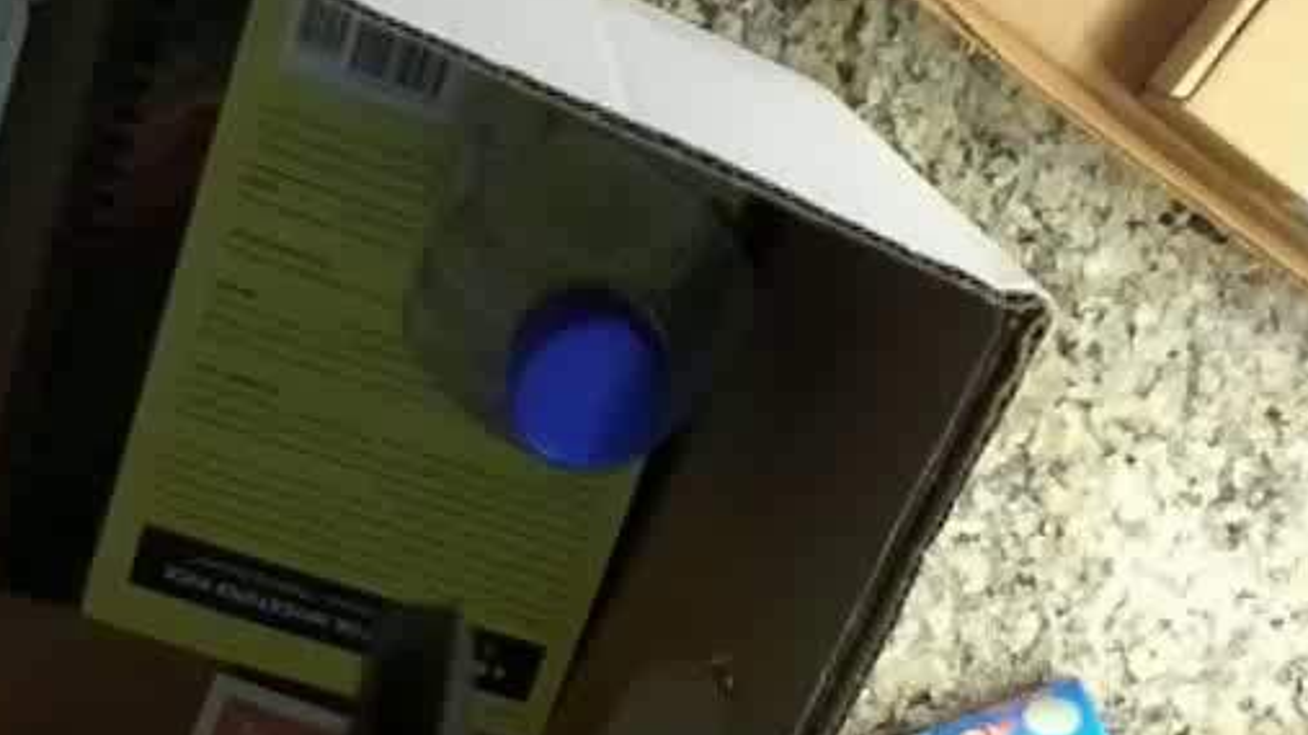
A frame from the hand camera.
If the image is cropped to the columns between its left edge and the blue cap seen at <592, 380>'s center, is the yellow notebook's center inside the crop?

yes

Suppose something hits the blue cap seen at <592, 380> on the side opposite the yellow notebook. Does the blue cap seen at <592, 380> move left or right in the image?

left

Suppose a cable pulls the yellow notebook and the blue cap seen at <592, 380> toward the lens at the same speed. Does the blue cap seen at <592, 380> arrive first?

yes

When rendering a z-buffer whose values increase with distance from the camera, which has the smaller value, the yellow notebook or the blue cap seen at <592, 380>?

the blue cap

